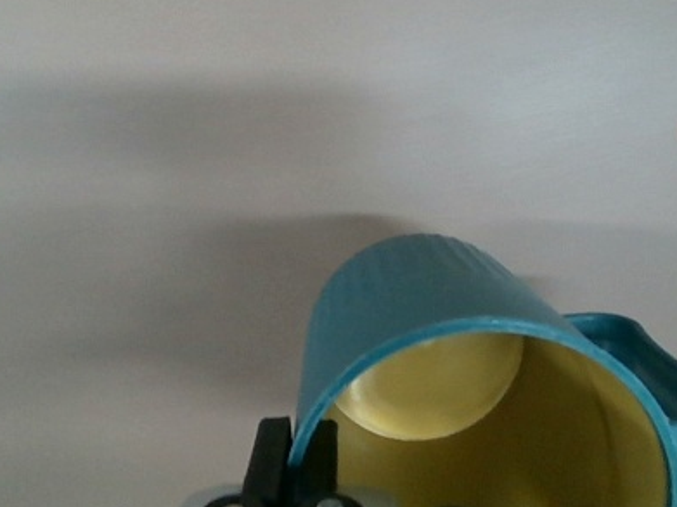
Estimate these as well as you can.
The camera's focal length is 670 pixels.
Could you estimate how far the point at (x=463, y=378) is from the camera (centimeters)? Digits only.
23.4

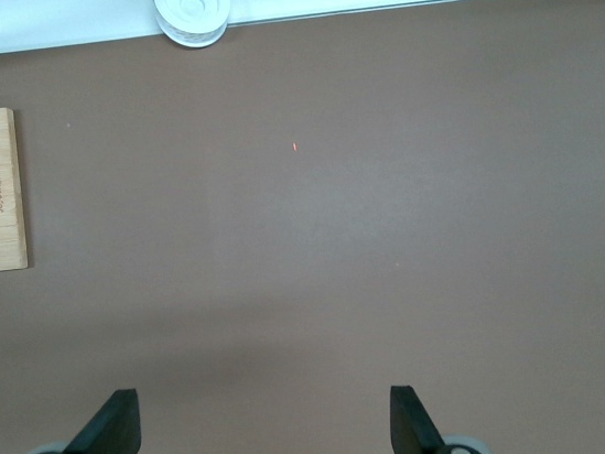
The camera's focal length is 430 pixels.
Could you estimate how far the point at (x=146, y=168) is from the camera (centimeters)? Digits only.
63.7

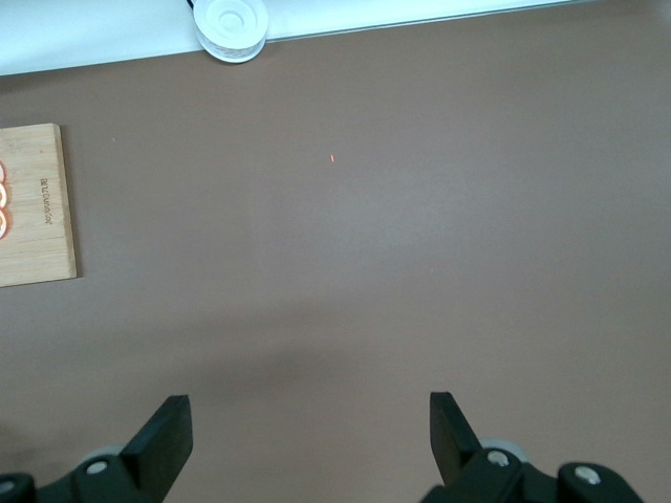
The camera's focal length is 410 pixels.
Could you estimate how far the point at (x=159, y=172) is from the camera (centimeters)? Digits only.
63.0

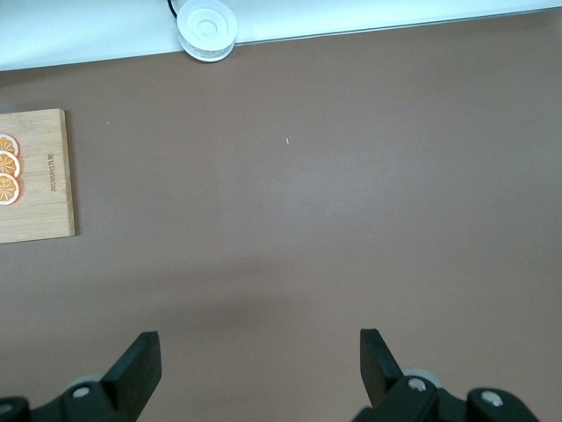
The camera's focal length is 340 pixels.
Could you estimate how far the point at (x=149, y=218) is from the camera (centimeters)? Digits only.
63.8

